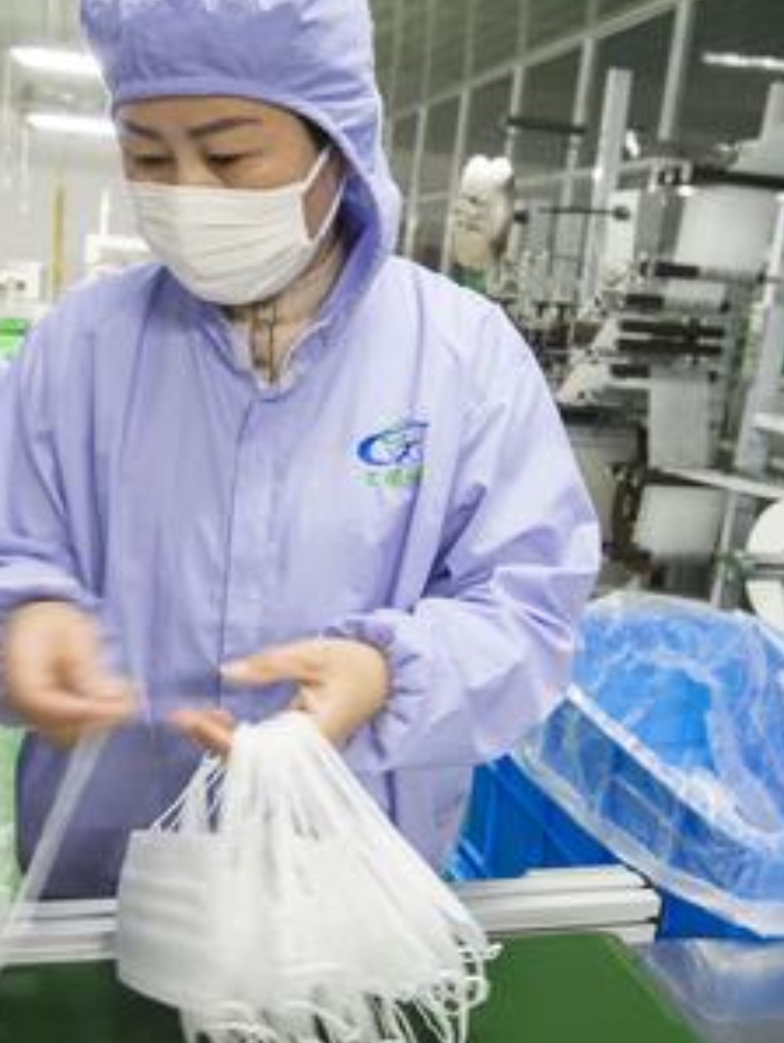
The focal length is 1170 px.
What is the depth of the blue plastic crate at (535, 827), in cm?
176.0
